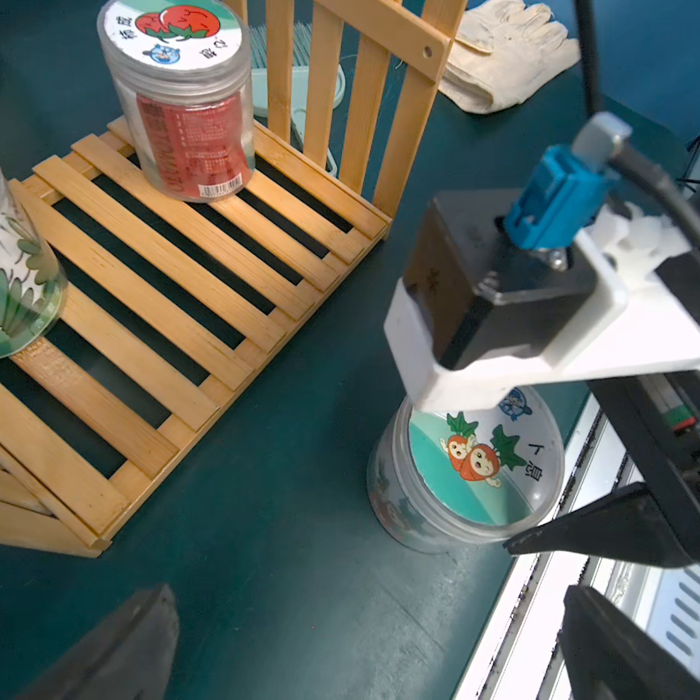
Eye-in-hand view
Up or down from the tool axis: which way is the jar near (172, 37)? up
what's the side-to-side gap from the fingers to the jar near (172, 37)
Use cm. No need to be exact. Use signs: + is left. 11
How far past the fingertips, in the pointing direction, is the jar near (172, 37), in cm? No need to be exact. 22
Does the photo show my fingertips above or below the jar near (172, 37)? below
